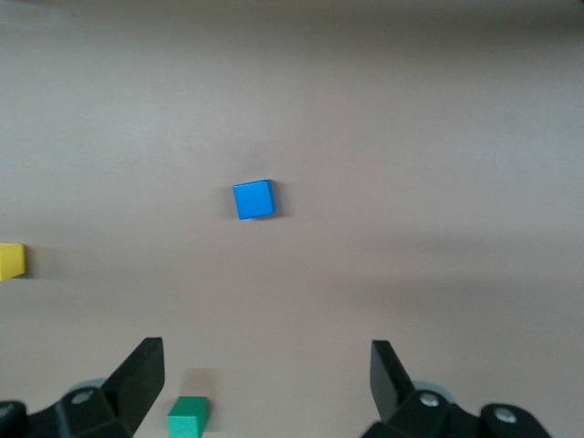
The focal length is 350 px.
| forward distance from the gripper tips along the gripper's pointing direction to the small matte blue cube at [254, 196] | 34.3 cm. |
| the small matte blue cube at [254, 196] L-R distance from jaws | 4.3 cm to the left. |
